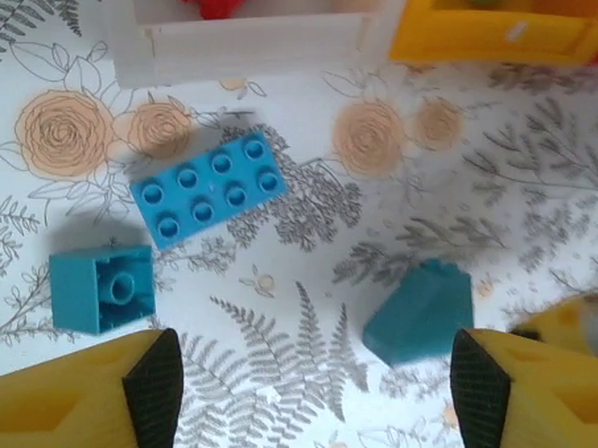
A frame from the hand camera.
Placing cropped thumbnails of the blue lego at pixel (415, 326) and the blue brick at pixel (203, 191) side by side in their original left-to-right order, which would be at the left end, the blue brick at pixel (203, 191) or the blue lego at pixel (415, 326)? the blue brick
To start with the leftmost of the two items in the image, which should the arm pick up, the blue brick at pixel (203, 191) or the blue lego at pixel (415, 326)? the blue brick
